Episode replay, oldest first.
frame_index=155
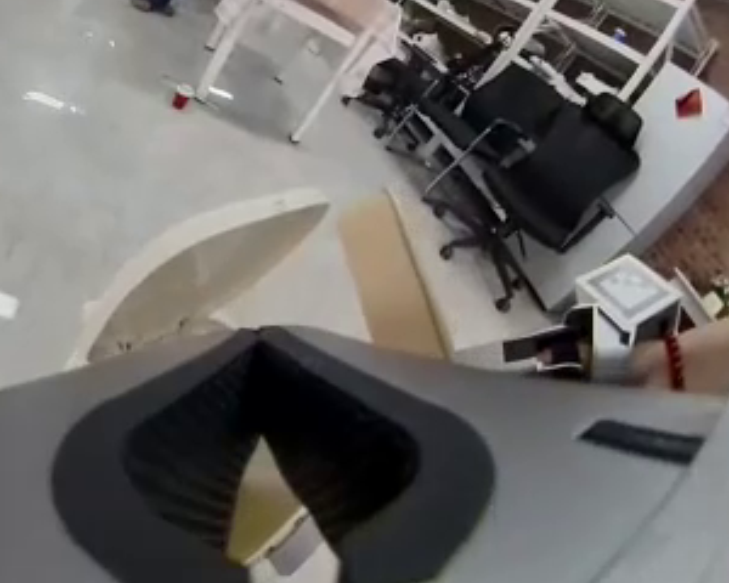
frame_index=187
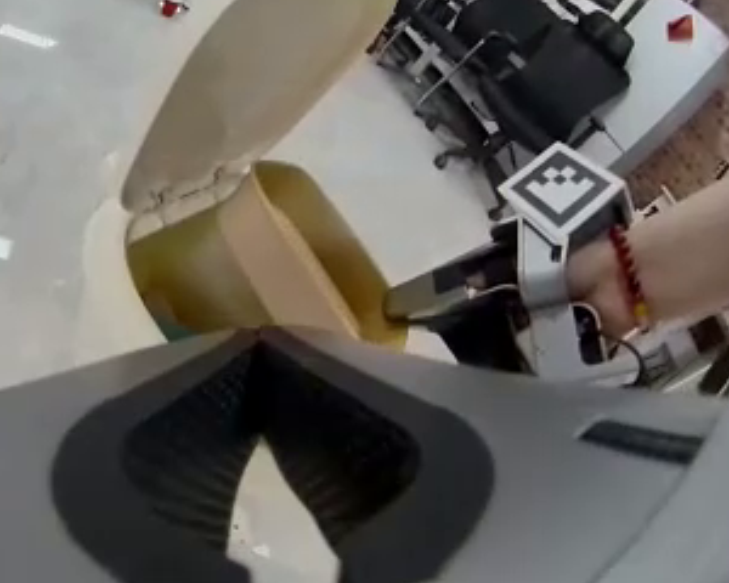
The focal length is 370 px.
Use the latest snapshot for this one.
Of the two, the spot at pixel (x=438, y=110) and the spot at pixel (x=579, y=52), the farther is the spot at pixel (x=438, y=110).
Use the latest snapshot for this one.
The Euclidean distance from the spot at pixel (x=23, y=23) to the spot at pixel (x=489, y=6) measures 2.4 meters.
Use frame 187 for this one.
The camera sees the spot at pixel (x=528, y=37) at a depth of 1.8 meters.
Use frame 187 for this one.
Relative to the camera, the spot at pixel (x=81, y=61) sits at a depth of 0.6 meters.
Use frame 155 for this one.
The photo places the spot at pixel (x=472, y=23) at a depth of 3.0 meters.
